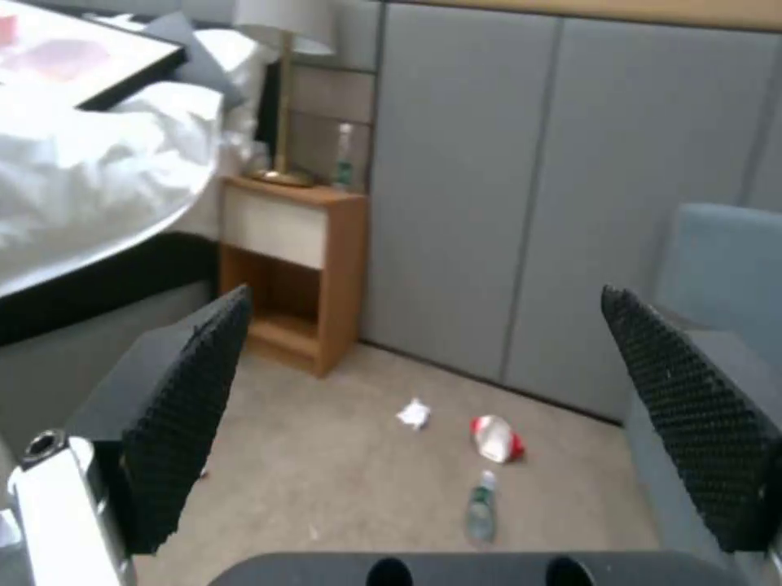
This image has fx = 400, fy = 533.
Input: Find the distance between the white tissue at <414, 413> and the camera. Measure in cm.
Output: I'd estimate 115.3 cm.
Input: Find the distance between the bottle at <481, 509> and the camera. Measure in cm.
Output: I'd estimate 81.1 cm.
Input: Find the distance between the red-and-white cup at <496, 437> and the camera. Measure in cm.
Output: I'd estimate 104.4 cm.
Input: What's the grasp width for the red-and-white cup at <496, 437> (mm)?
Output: Something like 114 mm.
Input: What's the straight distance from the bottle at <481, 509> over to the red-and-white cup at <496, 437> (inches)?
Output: 10.0 in
